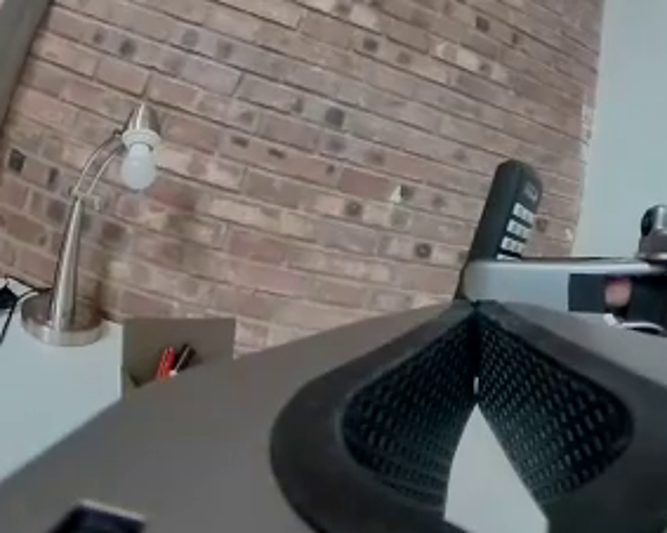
Please compute the straight-line distance between the surface at [512, 284] and the remote near [510, 213]. -> 0.047m
Compare the depth of the surface at [472, 126] and the remote near [510, 213]; which is closer to the camera? -> the remote near [510, 213]
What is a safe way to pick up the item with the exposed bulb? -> By its metal stem, avoiding the bulb
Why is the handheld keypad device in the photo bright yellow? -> It isn't yellow; the device is black or dark grey with pale buttons.
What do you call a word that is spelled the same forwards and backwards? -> It is called a palindrome.
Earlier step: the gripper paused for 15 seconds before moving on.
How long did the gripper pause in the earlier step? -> 15 seconds
Which is nearest the camera out of the surface at [295, 31] and the surface at [512, 284]? -> the surface at [512, 284]
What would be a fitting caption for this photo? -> A robot gripper's view of a desk area beside a brick wall.
